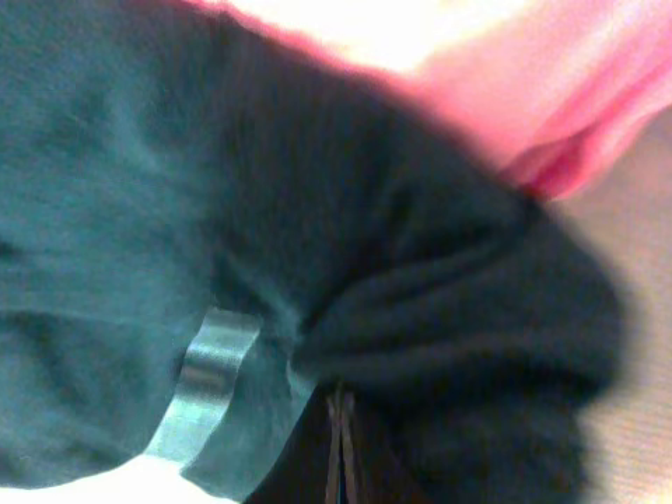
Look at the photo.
Operator: Need depth of the point at (105, 291) from the camera. No need to be exact. Reply in plain English.
Robot: It's about 10cm away.
Operator: For this image, determine the depth of the point at (143, 326). No need to be exact. Reply in plain English.
Robot: Somewhere near 10cm.
Operator: Under 7.6cm from the camera, the point at (58, 237)? (Y/N)
Robot: N
Operator: How far does the camera sit from the point at (426, 268)? No need to be exact. Reply in plain English.
Robot: Estimated at 10cm.
